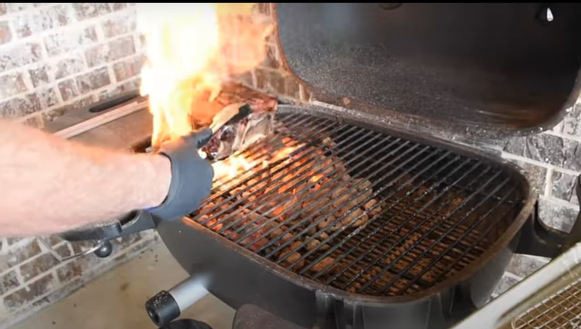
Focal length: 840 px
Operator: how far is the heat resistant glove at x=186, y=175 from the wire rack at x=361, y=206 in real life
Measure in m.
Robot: 0.31
